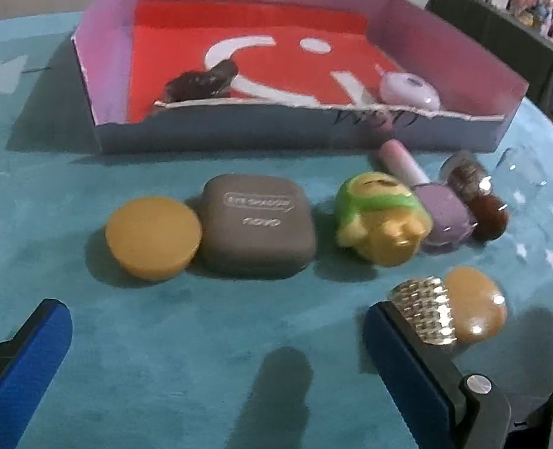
1. please estimate depth for the studded silver cylinder located at (426, 319)
5.0 inches
2. Which is nearest the camera out of the amber disc located at (474, 310) and the spot at pixel (155, 48)?
the amber disc located at (474, 310)
3. Does the grey eye-shadow case located at (258, 226) appear deeper in the image than the white round case located at (408, 91)? True or false?
false
4. For the log: distance between the amber disc located at (474, 310) and the glitter bottle located at (468, 175)?
3.7 inches
5. whether the dark bottle located at (204, 85) is farther from the viewer than the orange disc located at (154, 238)
True or false?
true
